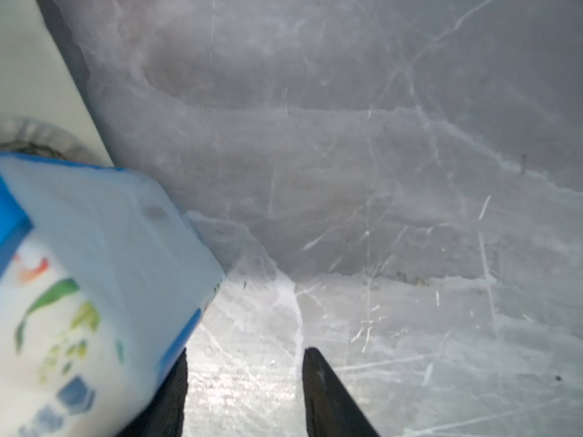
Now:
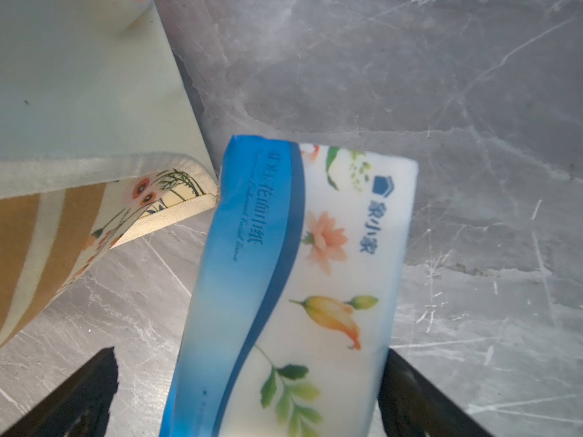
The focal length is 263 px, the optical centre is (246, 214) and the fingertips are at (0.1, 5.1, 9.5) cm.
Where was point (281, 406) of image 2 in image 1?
out of view
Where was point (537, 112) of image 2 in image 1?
[490, 91]
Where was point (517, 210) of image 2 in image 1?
[464, 208]
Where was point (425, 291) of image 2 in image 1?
[362, 304]
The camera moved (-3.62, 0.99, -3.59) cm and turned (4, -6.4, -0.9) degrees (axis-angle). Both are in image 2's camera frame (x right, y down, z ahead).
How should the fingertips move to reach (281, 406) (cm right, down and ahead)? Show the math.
In image 1: out of view, so can't triangulate
Estimated depth ≈ 8.1 cm
Right of the camera ≈ 1.1 cm
Down from the camera ≈ 5.5 cm
From the fingertips = (right, down, depth) - fingertips = (1.1, 5.5, 8.1) - (0.1, 5.1, 9.5) = (1.0, 0.4, -1.4) cm
Between the fingers? yes
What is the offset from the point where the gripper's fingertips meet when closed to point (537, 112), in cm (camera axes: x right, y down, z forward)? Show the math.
In image 1: (490, 91)
Lens distortion: small
Without the rotation = (490, 91) rotated by (-4, 6.4, 0.9) degrees = (544, 104)
Disparity in y = 104 - 112 = -8 px, too small to triangulate
Estimated depth ≈ 15.3 cm
Right of the camera ≈ 17.0 cm
Down from the camera ≈ -5.6 cm
From the fingertips = (right, down, depth) - fingertips = (17.0, -5.6, 15.3) - (0.1, 5.1, 9.5) = (16.9, -10.7, 5.8) cm
Between the fingers? no
